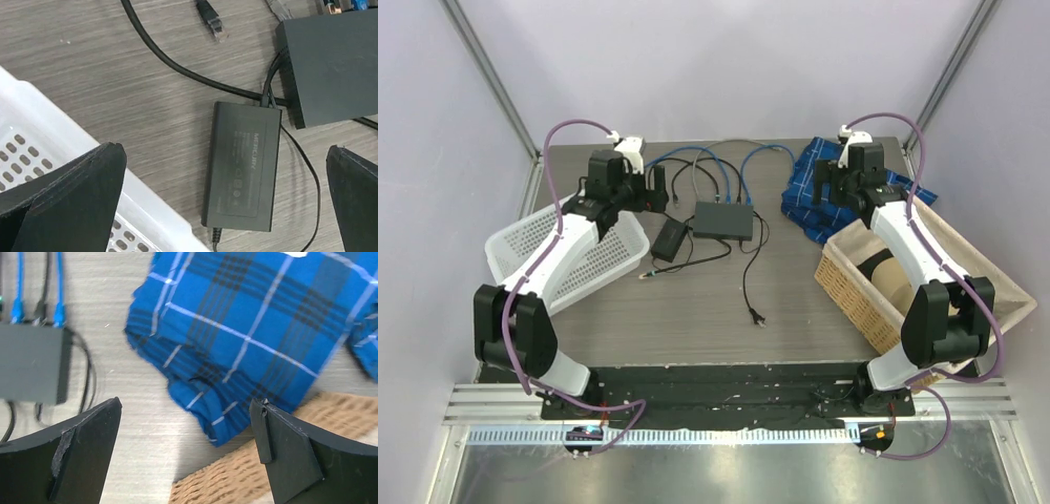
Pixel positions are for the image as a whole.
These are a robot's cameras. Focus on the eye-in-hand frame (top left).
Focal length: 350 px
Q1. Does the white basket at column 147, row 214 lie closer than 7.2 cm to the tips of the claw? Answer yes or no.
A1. No.

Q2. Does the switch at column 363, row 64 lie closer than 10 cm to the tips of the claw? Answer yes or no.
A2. No.

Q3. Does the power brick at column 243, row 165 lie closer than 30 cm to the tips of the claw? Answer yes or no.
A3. Yes.

